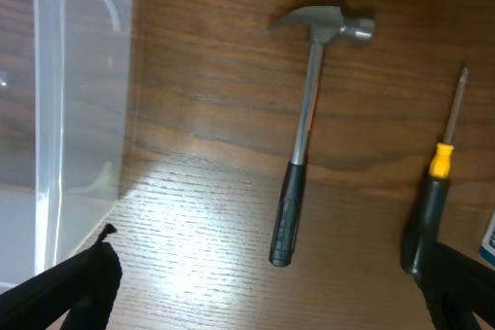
<question>left or right of the gripper, the screwdriver @ (x=419, y=238)?
a) right
b) left</question>
<answer>a</answer>
<question>How do I reposition the tool tip sideways and up or down so it's aimed at the hammer @ (x=331, y=26)?
a) right 4 centimetres; down 6 centimetres
b) left 4 centimetres; up 6 centimetres
c) right 4 centimetres; up 6 centimetres
d) left 4 centimetres; down 6 centimetres</question>
<answer>c</answer>
<question>What is the projected distance from the fingertips to the screwdriver @ (x=419, y=238) along the approach direction?
a) 5 centimetres
b) 22 centimetres
c) 11 centimetres
d) 43 centimetres</question>
<answer>c</answer>
<question>What's the camera depth reading for the hammer @ (x=331, y=26)?
a) 10 centimetres
b) 19 centimetres</question>
<answer>b</answer>
